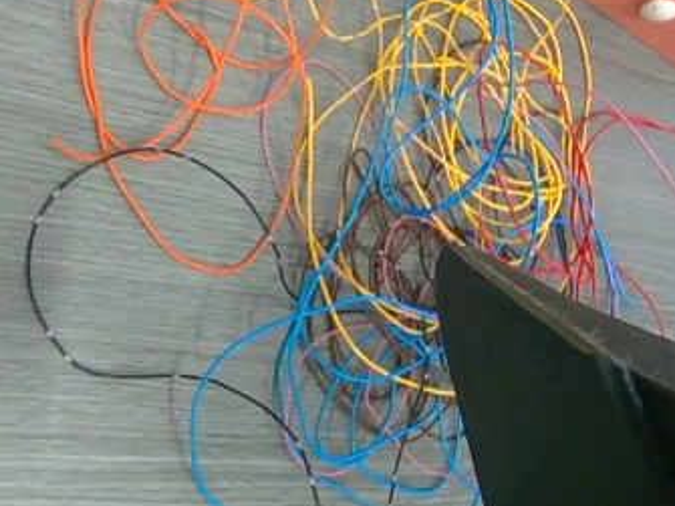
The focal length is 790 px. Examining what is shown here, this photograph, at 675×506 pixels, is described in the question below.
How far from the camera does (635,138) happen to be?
1.747ft

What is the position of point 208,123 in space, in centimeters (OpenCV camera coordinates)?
(-5.9, -5.9, 35.4)

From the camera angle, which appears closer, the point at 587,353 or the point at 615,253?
the point at 587,353

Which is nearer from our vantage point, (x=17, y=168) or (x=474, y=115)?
(x=17, y=168)

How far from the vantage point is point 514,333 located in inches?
4.69

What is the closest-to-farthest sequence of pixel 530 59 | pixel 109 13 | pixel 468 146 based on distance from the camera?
pixel 109 13 → pixel 468 146 → pixel 530 59

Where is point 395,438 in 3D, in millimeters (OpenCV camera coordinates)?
(27, 90, 407)

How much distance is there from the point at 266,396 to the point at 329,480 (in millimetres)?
53

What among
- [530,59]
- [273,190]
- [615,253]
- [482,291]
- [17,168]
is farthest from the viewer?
[615,253]

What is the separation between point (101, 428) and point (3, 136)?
0.412 ft

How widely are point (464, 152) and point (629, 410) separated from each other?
0.361 metres

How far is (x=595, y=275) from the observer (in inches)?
19.78

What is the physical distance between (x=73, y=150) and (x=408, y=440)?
0.708ft

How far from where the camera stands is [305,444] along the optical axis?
37.9 cm

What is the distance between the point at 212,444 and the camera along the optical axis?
35.2cm

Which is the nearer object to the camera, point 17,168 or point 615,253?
point 17,168

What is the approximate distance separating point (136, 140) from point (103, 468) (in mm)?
137

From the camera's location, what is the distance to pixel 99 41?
324mm

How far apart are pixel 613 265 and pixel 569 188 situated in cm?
6.1

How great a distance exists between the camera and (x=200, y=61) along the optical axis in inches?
13.86

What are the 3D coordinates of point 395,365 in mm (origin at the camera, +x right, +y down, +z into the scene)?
(28, 55, 409)

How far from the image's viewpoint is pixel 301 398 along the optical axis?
378 millimetres

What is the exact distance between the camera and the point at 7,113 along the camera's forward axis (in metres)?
0.300
